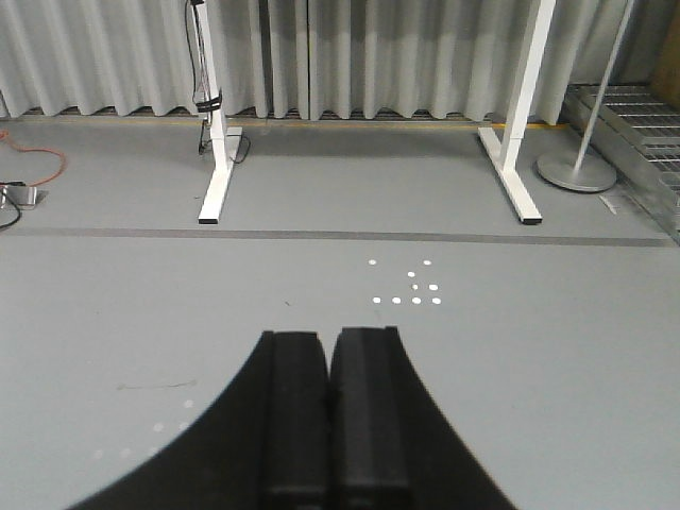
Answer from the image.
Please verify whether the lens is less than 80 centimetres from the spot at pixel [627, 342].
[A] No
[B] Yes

A

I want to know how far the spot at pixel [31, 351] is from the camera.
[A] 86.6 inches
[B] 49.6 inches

B

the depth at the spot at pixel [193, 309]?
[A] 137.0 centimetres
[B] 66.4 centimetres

A

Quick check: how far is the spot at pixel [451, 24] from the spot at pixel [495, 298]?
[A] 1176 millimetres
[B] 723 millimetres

A

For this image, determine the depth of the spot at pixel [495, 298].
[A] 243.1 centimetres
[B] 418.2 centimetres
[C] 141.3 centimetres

C

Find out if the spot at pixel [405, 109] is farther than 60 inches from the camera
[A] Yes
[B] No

A

